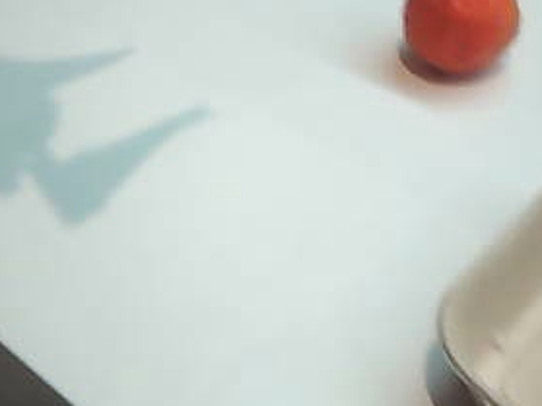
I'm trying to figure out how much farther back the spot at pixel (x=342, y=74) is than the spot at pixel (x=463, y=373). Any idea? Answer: 23.3 centimeters.
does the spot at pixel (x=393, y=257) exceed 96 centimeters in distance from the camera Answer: No.
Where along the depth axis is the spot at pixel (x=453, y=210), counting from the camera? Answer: 51.1 centimeters.
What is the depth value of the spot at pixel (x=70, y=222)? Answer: 52.0 centimeters.
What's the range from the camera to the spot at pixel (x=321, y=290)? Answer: 47.3 centimeters.
